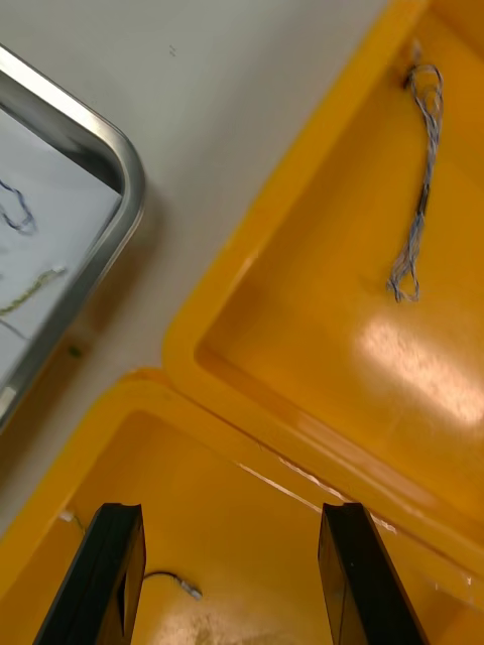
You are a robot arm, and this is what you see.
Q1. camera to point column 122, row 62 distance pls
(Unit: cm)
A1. 23.3 centimeters.

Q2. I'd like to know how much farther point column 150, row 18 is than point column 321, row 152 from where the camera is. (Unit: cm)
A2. 4.4 centimeters.

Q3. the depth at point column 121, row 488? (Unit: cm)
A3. 25.3 centimeters.

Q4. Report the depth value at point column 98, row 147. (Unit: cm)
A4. 21.5 centimeters.

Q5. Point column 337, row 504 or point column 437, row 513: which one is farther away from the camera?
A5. Point column 437, row 513.

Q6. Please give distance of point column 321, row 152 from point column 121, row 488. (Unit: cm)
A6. 22.8 centimeters.

